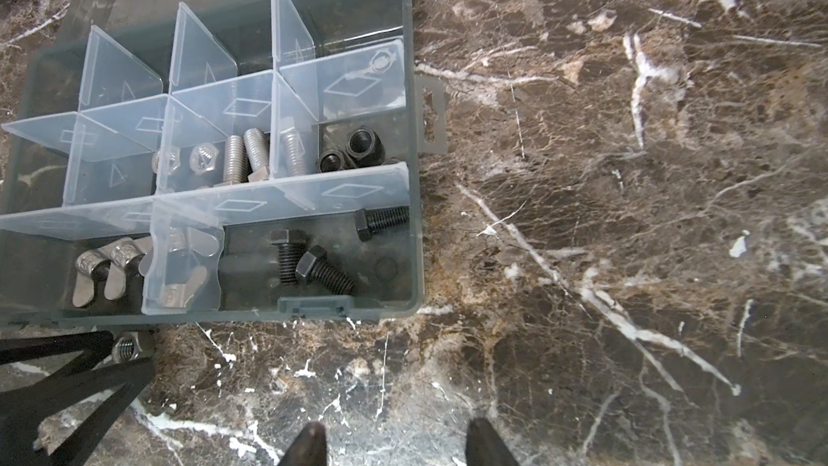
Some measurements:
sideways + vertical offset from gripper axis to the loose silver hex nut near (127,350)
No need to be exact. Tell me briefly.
You'd move 19 centimetres left and 8 centimetres down.
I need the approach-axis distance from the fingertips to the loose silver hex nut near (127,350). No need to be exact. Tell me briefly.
About 12 centimetres.
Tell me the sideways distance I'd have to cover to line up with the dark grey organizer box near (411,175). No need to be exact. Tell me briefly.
From here, 1 centimetre right.
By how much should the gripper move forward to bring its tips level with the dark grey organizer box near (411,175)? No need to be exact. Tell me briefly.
10 centimetres.
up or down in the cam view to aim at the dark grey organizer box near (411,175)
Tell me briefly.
Up, in its own frame.
